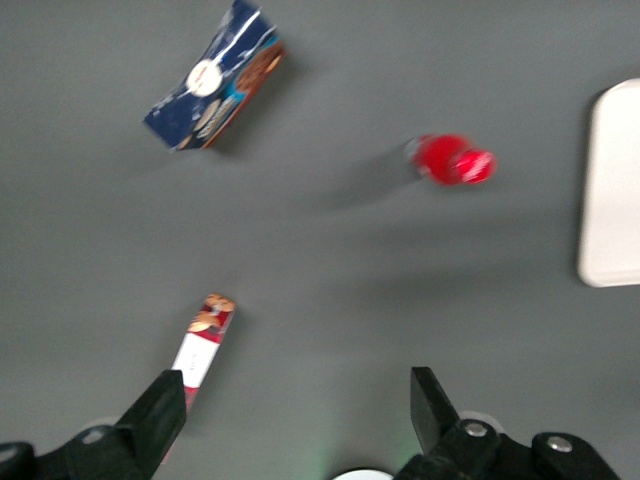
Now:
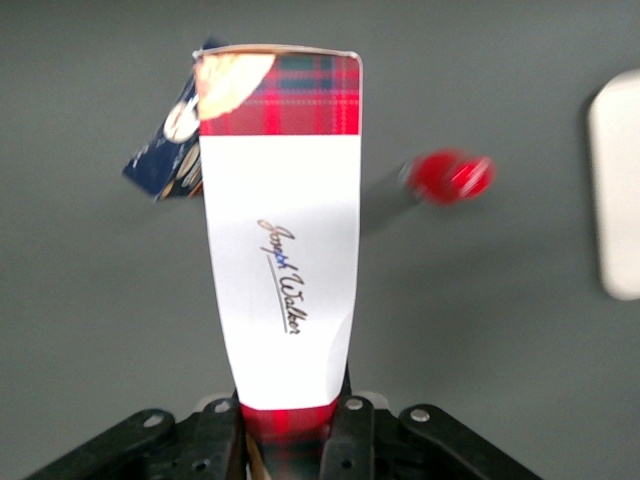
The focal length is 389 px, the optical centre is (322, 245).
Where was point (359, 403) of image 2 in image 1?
on the gripper
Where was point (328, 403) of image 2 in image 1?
moved
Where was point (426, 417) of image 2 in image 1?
on the gripper
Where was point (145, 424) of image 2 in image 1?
on the gripper
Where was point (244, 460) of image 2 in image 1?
on the gripper
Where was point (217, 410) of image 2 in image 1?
on the gripper
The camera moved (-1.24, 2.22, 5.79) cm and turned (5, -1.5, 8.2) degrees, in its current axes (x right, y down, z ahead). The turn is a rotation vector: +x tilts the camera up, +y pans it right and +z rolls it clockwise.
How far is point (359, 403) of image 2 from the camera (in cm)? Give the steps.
Match in image 1: it moves with the camera, so can't triangulate
Estimated depth ≈ 11.6 cm
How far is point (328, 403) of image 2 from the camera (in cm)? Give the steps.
Match in image 1: it moved, so can't triangulate
Estimated depth ≈ 11.6 cm
